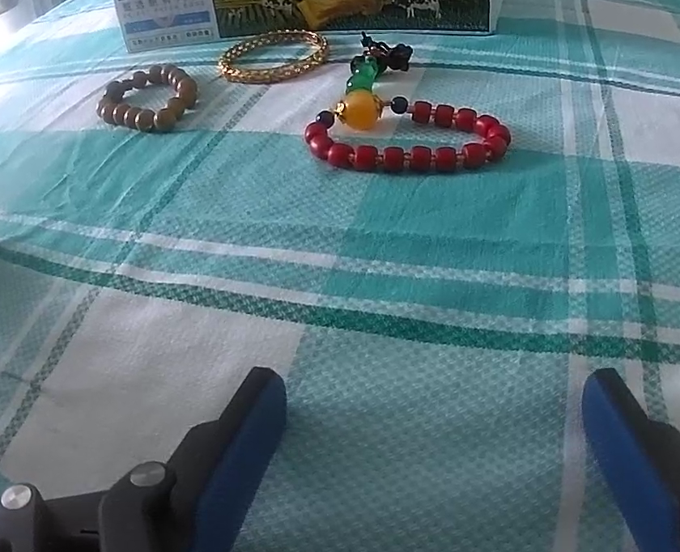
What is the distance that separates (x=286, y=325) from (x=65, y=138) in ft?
0.669

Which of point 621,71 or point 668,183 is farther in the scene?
point 621,71

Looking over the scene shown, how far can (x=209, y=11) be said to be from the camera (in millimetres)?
302

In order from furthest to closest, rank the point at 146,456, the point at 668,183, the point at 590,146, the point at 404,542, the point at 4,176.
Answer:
the point at 4,176 → the point at 590,146 → the point at 668,183 → the point at 146,456 → the point at 404,542

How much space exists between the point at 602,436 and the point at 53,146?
290 mm

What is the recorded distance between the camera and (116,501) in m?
0.072

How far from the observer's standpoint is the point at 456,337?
0.438 feet

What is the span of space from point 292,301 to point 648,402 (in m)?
0.105

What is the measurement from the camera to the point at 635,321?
4.96 inches

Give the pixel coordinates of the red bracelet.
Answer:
[413,142]

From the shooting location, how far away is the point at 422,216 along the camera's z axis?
0.554 feet

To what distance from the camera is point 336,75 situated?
0.829ft

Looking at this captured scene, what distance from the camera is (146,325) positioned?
0.150 m

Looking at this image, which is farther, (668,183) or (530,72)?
(530,72)

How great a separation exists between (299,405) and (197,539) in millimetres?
59

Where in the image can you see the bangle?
(275, 57)

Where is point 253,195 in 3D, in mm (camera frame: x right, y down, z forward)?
(-34, -30, 190)

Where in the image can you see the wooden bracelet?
(150, 99)

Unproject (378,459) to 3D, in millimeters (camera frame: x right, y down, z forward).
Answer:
(8, 44, 113)

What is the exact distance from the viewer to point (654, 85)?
22.2cm
